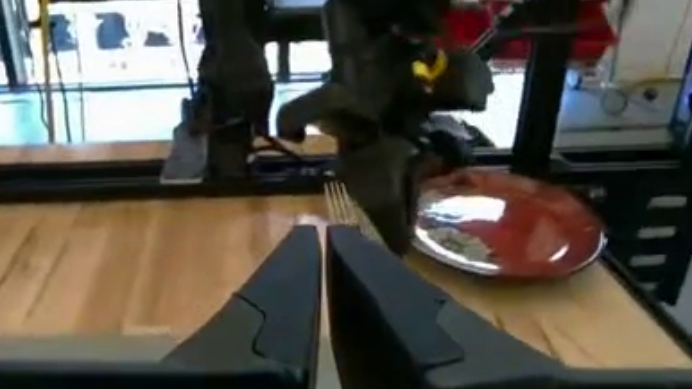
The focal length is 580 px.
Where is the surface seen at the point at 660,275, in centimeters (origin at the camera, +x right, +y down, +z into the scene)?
(43.3, 11.0, 87.9)

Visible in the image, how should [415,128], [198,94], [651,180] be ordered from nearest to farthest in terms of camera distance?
[415,128] < [198,94] < [651,180]

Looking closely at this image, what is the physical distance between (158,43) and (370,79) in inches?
117.33

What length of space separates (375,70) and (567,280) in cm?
31.3

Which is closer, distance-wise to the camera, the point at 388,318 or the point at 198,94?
the point at 388,318

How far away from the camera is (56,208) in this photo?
25.85 inches

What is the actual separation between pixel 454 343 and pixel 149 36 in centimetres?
331.7

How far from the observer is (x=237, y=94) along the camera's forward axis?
2.100 ft

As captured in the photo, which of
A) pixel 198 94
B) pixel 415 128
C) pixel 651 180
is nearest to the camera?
pixel 415 128

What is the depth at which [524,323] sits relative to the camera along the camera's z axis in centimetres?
54.2

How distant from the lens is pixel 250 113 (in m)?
0.673

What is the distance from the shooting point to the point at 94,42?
118.10 inches

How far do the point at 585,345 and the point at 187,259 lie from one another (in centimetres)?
37.0

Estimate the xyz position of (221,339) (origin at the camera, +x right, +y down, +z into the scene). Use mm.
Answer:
(-14, 16, 63)

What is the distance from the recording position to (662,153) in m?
0.854

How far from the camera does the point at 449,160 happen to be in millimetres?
497

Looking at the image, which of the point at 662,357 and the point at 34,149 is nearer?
the point at 662,357

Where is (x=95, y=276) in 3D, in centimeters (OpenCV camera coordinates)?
(-24.5, 8.1, 54.9)

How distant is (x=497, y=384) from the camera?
0.155 ft

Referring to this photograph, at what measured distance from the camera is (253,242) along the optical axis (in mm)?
622

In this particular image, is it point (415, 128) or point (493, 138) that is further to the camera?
point (493, 138)

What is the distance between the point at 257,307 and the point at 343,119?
0.342 m

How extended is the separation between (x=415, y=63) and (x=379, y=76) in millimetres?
27
